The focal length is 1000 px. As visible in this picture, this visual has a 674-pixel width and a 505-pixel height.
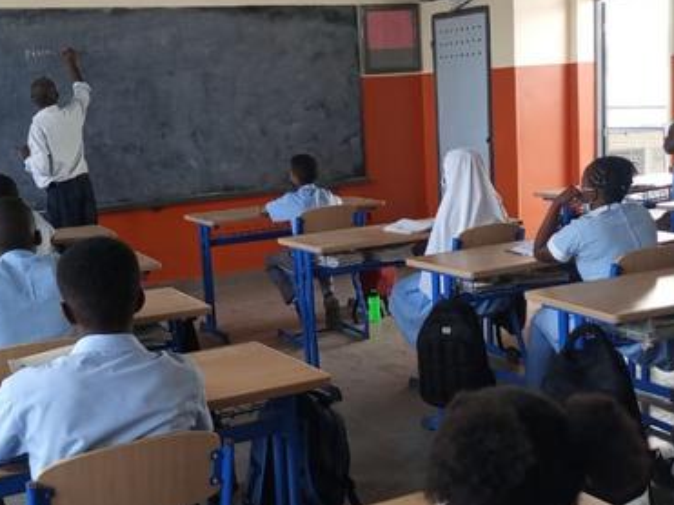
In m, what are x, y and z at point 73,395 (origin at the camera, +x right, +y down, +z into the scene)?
(-0.54, 0.29, 2.05)

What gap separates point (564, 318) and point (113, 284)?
1.95 metres

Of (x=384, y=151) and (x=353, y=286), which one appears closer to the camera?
(x=353, y=286)

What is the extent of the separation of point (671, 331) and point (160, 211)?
4807 mm

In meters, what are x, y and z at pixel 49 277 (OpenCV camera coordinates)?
(-0.93, 0.08, 3.24)

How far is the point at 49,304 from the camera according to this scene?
3.19 m

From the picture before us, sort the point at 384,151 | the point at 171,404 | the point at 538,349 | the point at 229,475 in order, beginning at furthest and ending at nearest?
the point at 384,151, the point at 538,349, the point at 229,475, the point at 171,404

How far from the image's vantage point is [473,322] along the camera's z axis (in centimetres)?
400

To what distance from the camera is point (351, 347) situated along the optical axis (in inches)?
226

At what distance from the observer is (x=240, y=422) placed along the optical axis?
3069 mm

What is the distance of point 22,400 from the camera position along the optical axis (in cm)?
207

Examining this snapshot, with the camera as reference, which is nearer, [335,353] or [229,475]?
[229,475]

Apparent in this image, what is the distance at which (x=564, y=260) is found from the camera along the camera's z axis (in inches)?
159

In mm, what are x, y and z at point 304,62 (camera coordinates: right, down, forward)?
(-260, -1507, 7847)

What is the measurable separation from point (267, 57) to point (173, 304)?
4239 mm

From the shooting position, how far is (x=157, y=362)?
215cm

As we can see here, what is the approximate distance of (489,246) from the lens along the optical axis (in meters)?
4.57

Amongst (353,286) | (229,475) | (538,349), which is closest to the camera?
(229,475)

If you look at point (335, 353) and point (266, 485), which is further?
point (335, 353)

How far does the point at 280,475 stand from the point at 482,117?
5620 mm

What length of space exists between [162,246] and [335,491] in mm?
4795

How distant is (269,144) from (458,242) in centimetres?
350

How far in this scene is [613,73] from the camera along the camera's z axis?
7.90m
